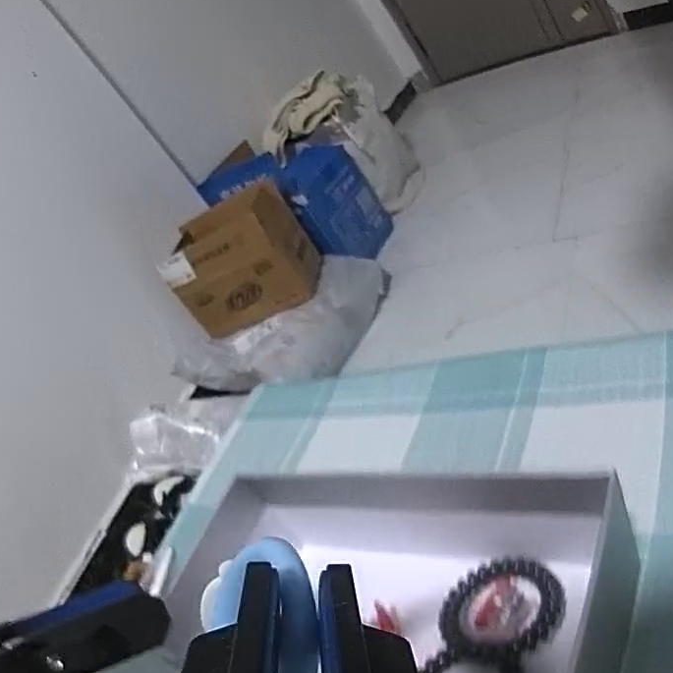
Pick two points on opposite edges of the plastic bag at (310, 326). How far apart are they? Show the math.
Actual span ≈ 43.8 cm
Opposite edges: (209, 386), (387, 282)
Apparent span = √((387 − 209)² + (386 − 282)²) = 206 px
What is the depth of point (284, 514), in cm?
30.4
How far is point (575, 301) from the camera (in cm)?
96.0
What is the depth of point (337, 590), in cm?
10.8
